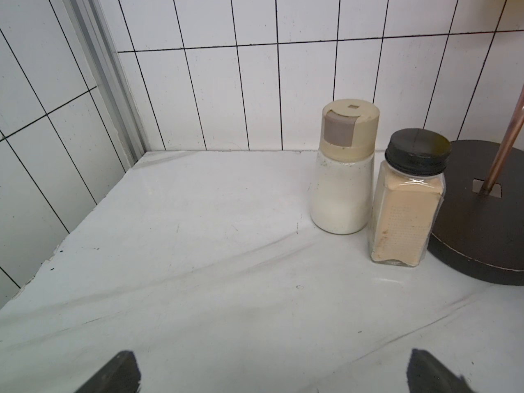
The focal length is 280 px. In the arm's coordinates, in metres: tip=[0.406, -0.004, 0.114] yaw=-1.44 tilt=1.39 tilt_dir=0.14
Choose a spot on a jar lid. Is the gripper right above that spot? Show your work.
Jar lid: pixel (418, 149)
Spot straight below the gripper: below the picture
Offset right in the picture ~ 0.105 m
Offset up in the picture ~ 0.127 m
Picture right, in the arm's axes = (cos(yaw), sin(yaw)) = (cos(-1.44), sin(-1.44)) = (0.130, -0.991)
Picture up, in the arm's axes = (-sin(yaw), cos(yaw)) = (0.991, 0.130)
Move = offset right * picture right + offset up * picture up = 0.105 * (0.130, -0.991) + 0.127 * (0.991, 0.130) = (0.140, -0.088) m
Target = tip + move = (0.406, -0.004) + (0.140, -0.088) = (0.546, -0.092) m
Distance to move = sqrt(0.140**2 + (-0.088)**2) = 0.165 m
Lined up (within 0.02 m)? 0.165 >= 0.02, so no
